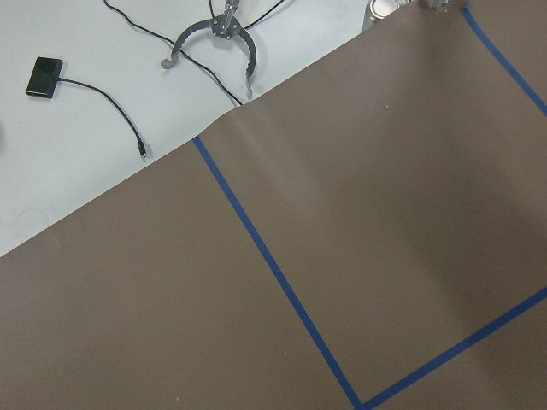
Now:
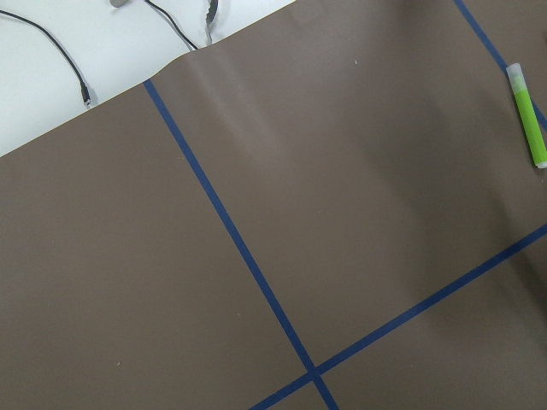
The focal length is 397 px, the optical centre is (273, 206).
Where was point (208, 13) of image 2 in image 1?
[247, 68]
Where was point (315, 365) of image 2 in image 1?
[362, 402]
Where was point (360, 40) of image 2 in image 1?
[390, 86]
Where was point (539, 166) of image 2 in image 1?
out of view
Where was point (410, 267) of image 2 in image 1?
[453, 304]
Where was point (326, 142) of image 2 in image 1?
[362, 184]
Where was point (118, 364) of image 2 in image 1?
[177, 399]
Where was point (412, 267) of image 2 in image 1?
[455, 304]
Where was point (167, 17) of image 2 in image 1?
[212, 74]
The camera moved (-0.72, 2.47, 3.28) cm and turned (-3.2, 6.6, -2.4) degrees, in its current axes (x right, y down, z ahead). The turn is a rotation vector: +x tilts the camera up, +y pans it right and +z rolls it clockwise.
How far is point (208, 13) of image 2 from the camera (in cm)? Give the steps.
In image 1: (247, 68)
Lens distortion: small
With the camera's turn undone = (247, 68) rotated by (3.2, -6.6, 2.4) degrees = (206, 39)
Parallax in y = 39 - 13 = 26 px
Pixels from centre = 39 - 206 = -167 px
Depth = (focal length * move down - pixels from centre * move ahead) / parallax = (397 * 2.47 - (-167) * 3.28) / 26 = (980.59 - (-547.76)) / 26 = 1528.35 / 26 = 58.8 cm
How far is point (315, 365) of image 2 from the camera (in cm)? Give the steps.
In image 1: (362, 402)
Lens distortion: small
With the camera's turn undone = (362, 402) rotated by (3.2, -6.6, 2.4) degrees = (306, 374)
Parallax in x = 306 - 315 = -9 px, too small to triangulate
Depth by eye ≈ 44.6 cm
